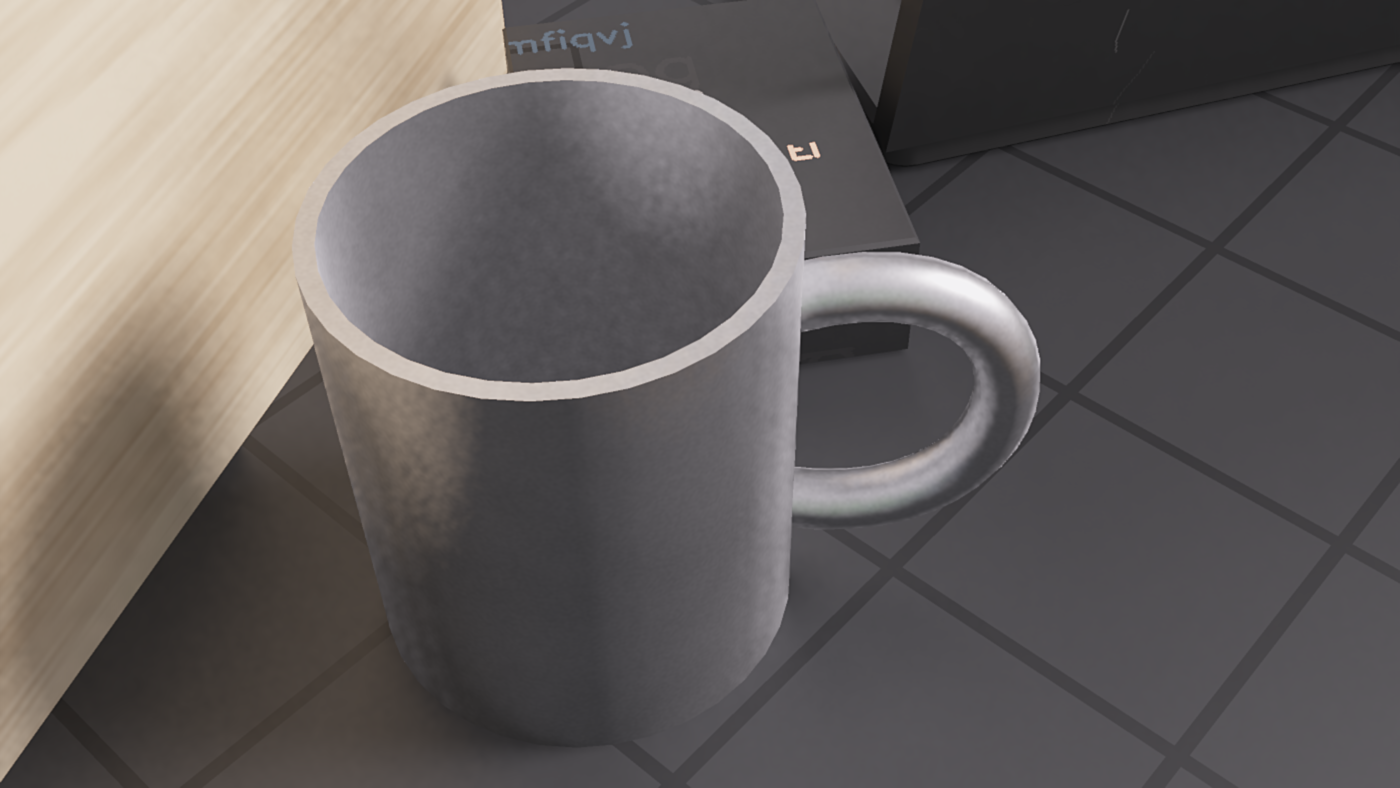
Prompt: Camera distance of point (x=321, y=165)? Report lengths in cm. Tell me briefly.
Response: The range from the camera to point (x=321, y=165) is 29.9 cm.

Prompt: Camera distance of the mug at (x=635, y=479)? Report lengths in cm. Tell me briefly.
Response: The range from the camera to the mug at (x=635, y=479) is 20.4 cm.

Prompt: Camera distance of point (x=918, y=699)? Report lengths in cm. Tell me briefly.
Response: The range from the camera to point (x=918, y=699) is 25.3 cm.

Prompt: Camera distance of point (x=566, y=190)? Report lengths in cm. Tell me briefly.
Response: The range from the camera to point (x=566, y=190) is 25.1 cm.

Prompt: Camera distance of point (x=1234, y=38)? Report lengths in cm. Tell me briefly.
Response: The range from the camera to point (x=1234, y=38) is 34.2 cm.

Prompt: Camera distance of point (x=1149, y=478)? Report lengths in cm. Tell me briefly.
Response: The range from the camera to point (x=1149, y=478) is 28.4 cm.

